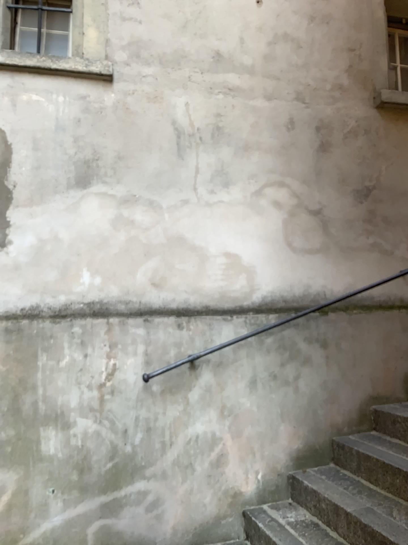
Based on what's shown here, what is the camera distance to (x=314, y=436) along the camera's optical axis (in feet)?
9.32

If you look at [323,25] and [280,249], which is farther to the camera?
[323,25]

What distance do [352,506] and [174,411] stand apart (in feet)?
3.47

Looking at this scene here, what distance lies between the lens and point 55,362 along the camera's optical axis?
8.45ft

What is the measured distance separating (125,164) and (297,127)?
50.6 inches

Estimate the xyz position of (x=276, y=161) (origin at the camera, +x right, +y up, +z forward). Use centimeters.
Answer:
(51, 77, 324)

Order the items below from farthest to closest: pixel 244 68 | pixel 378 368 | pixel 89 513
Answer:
pixel 244 68 → pixel 378 368 → pixel 89 513

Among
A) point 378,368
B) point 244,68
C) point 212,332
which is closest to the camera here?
point 212,332

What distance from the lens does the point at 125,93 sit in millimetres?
3027

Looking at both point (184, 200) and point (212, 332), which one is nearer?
point (212, 332)

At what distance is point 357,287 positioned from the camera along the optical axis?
124 inches

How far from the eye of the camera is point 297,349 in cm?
292

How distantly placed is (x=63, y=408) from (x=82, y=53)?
7.42 feet

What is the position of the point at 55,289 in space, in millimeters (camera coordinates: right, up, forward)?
(-878, -109, 2686)

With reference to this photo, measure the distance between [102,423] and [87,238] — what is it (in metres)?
1.09

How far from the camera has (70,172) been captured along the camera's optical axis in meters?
2.86

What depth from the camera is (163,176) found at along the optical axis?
9.91ft

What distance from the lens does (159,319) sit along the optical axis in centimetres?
278

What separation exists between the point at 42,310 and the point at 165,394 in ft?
2.82

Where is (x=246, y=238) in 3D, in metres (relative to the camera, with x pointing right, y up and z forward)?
(0.28, 0.22, 3.08)

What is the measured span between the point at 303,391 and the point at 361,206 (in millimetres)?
1408

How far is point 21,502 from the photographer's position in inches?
94.2

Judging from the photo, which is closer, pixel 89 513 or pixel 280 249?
pixel 89 513
